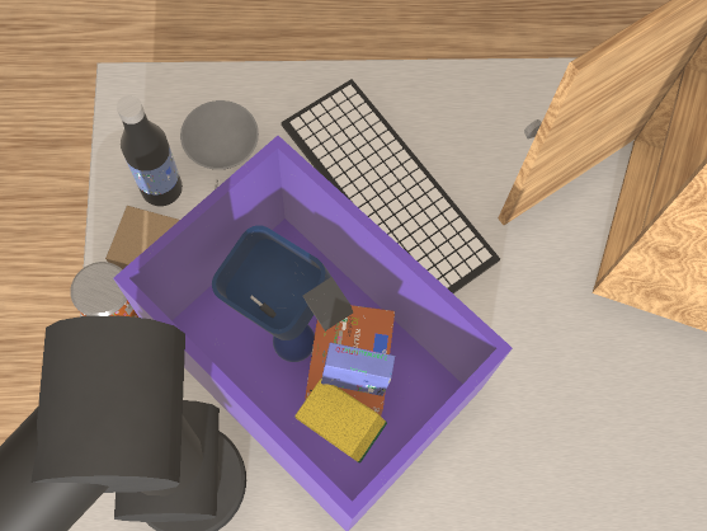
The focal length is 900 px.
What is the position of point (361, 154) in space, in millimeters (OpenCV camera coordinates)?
(11, -163, 1327)

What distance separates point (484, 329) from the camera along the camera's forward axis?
40.39 inches

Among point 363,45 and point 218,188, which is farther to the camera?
point 363,45

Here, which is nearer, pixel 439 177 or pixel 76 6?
pixel 439 177

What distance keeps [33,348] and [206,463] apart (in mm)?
1088

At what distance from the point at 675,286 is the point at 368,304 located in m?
0.409

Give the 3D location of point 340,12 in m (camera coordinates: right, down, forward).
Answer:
(-0.031, -0.626, 2.240)

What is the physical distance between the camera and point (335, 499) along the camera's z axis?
0.957m

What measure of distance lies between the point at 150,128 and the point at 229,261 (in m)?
0.194

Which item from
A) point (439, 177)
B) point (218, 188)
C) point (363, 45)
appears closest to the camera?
point (218, 188)

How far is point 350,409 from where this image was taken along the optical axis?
41.55 inches

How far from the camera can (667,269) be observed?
1.133m

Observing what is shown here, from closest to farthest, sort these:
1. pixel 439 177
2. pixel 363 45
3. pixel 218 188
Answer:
1. pixel 218 188
2. pixel 439 177
3. pixel 363 45

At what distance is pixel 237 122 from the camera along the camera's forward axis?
4.406ft

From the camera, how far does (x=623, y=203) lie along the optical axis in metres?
1.316

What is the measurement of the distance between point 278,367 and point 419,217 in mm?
292

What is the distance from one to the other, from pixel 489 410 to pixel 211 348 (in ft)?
1.264

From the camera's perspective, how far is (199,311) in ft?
4.097

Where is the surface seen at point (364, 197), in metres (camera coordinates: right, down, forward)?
(0.016, -0.098, 1.303)

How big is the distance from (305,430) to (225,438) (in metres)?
0.107

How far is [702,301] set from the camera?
1.181m

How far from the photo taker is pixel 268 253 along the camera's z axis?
3.876 ft
